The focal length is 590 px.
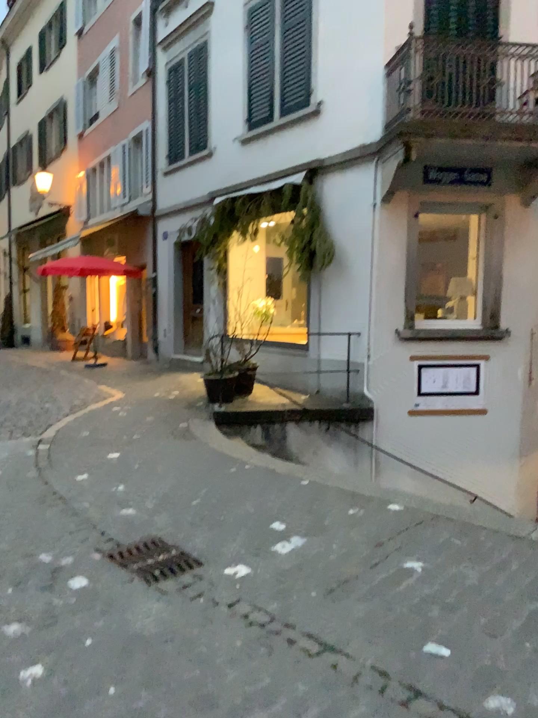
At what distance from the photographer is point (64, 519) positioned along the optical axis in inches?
150

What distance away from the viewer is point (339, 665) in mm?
2328

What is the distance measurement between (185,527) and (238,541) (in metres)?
0.40

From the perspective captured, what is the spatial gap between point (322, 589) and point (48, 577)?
4.56 feet

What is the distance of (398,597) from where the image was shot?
2.81 meters

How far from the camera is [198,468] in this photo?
475cm

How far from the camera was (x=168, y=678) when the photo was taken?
2.23 metres

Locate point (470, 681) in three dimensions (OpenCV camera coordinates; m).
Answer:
(0.76, 1.23, 2.22)

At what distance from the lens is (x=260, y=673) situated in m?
2.28

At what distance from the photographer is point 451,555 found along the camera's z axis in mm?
3221

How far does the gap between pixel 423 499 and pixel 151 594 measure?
6.65 ft

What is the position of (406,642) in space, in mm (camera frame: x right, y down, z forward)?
(574, 1207, 2461)

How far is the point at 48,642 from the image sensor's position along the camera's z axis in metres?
2.44

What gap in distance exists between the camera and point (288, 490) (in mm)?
4270

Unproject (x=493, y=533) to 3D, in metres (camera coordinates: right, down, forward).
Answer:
(1.33, 1.07, 3.50)
